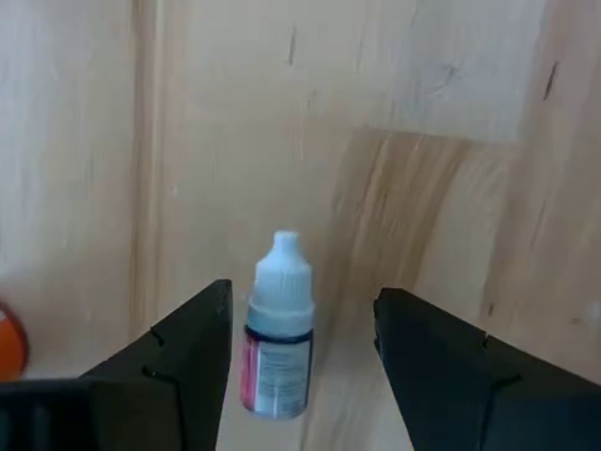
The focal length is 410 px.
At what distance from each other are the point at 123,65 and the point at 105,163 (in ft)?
0.089

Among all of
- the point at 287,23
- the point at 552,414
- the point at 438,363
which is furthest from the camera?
the point at 287,23

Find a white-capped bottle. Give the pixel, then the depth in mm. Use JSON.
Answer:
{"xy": [278, 332], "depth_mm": 101}

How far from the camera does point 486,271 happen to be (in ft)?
0.372

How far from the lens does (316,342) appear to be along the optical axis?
119 mm

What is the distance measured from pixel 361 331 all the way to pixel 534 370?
0.056m

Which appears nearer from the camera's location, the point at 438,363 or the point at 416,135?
the point at 438,363

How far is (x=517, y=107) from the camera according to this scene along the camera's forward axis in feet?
0.346

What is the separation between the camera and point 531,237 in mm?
111

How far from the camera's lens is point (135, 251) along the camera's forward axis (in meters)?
0.116

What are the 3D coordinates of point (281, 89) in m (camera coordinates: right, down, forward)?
(-0.005, -0.036, 0.106)

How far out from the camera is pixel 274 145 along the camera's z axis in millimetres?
109

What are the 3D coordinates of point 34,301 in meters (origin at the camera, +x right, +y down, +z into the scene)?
(-0.083, 0.024, 0.120)

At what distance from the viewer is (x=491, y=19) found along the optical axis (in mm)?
102

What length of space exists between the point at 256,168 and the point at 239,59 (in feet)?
0.094

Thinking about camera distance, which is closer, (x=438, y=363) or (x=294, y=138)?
(x=438, y=363)

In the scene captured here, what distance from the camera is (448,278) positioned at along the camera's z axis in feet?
0.375

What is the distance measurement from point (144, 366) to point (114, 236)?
0.066 meters
